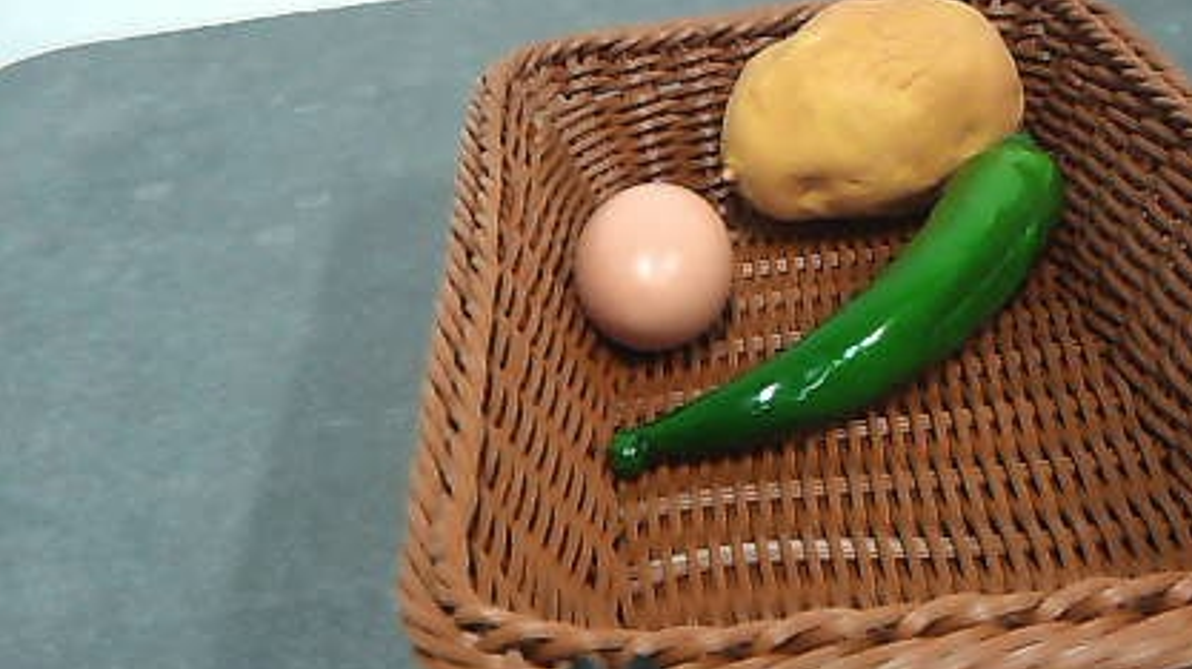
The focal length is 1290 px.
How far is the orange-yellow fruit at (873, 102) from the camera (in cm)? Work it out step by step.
Real span ~ 8.9 cm
Edge pixels: (740, 195), (989, 22)
Span in pixels = sqrt((989 - 740)**2 + (195 - 22)**2) = 303 px
Depth = focal length * real span / span in pixels = 1290 * 8.9 / 303 = 37.9 cm
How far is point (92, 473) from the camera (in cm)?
36.4
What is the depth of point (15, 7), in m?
0.68
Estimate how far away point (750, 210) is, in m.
0.42
